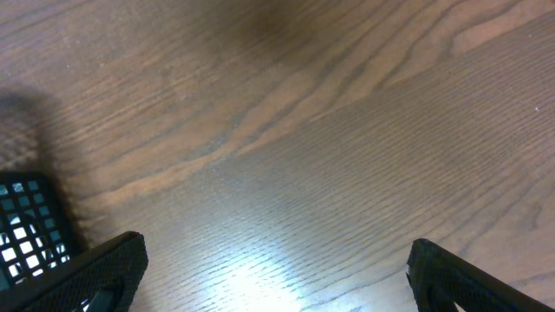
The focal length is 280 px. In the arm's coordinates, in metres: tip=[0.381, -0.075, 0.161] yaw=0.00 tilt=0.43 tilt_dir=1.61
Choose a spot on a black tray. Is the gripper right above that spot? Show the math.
Black tray: at (21, 230)
Where the gripper would land: (279, 192)
Offset right in the picture ≈ -0.206 m
Offset up in the picture ≈ -0.027 m
Picture right, in the arm's axes = (cos(yaw), sin(yaw)) = (cos(0.00), sin(0.00)) = (1.000, 0.000)
Picture up, in the arm's axes = (-sin(yaw), cos(yaw)) = (0.000, 1.000)
Move = offset right · picture right + offset up · picture up = -0.206 · (1.000, 0.000) + (-0.027) · (0.000, 1.000) = (-0.206, -0.027) m
Target = tip + move = (0.381, -0.075) + (-0.206, -0.027) = (0.175, -0.102) m
Length of the move = √((-0.206)² + (-0.027)²) = 0.208 m
Lined up (within 0.02 m)? 0.208 ≥ 0.02, so no
